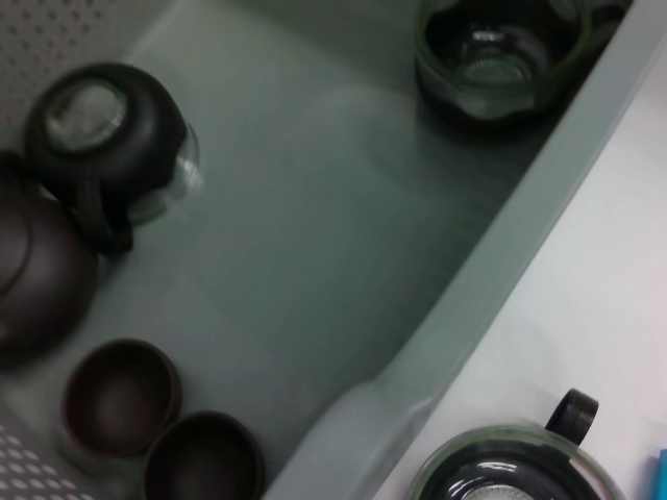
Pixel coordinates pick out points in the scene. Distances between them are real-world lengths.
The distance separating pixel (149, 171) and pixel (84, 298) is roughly 0.066 m.
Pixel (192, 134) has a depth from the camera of 0.331 m.
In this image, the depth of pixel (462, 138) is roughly 0.318 m.
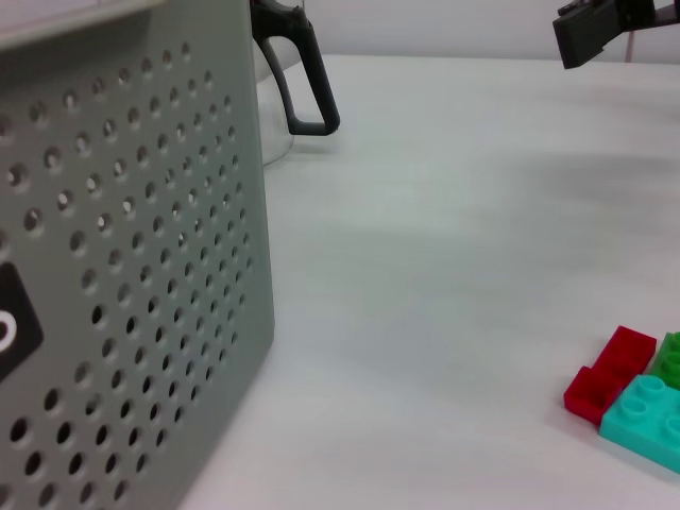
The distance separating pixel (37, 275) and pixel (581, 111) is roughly 0.531 m.
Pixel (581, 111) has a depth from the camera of 0.571 m.
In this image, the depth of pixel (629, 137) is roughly 0.507 m.
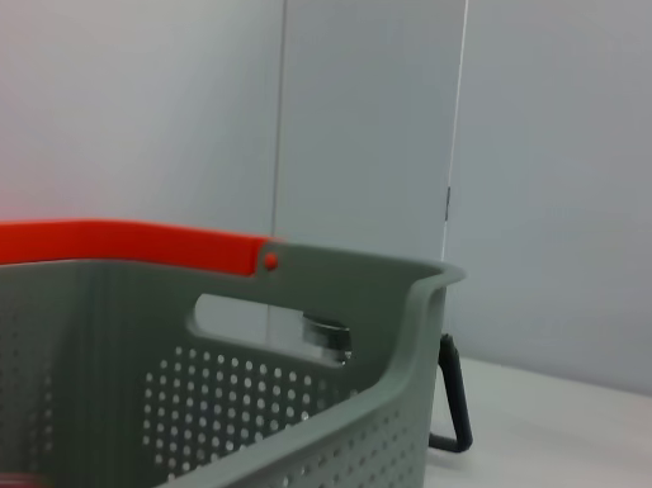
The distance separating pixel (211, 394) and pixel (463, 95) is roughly 0.617 m.
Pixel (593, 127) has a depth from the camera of 0.883 m.
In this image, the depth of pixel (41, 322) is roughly 0.447 m.
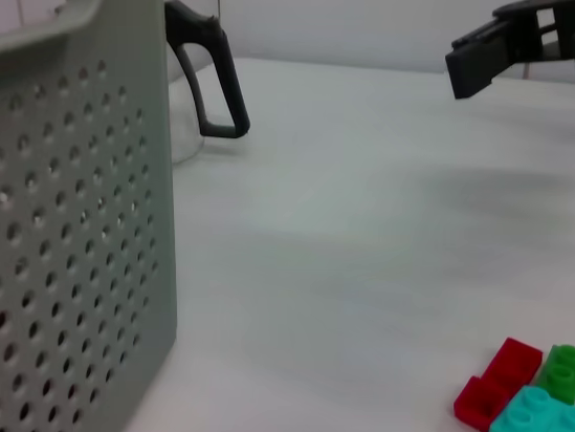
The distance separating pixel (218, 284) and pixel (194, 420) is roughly 0.102 m.
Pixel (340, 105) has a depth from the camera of 0.654 m.
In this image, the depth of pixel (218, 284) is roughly 0.347 m.
